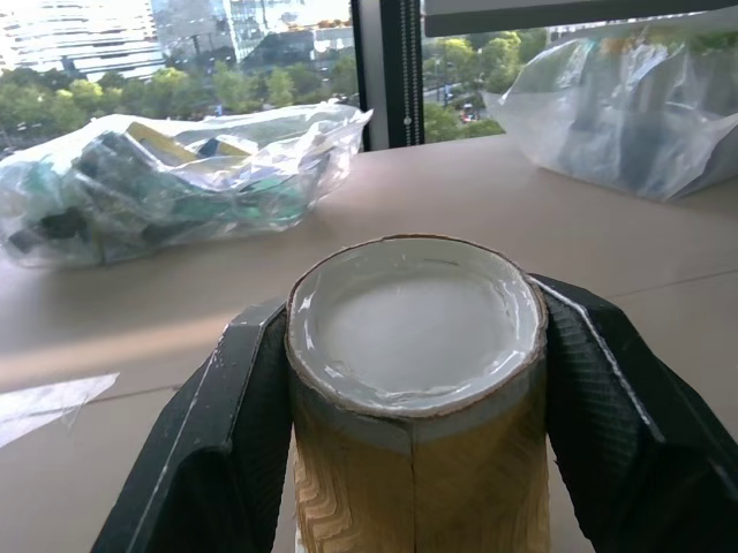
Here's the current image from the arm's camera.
Report the depth value at the spot at (360, 123).
Answer:
The spot at (360, 123) sits about 0.393 m away.
Report the depth value at the spot at (147, 174).
Answer:
The spot at (147, 174) sits about 0.333 m away.
Report the depth value at the spot at (47, 251).
Answer:
The spot at (47, 251) sits about 0.351 m away.
Report the depth value at the spot at (188, 169).
Answer:
The spot at (188, 169) sits about 0.339 m away.
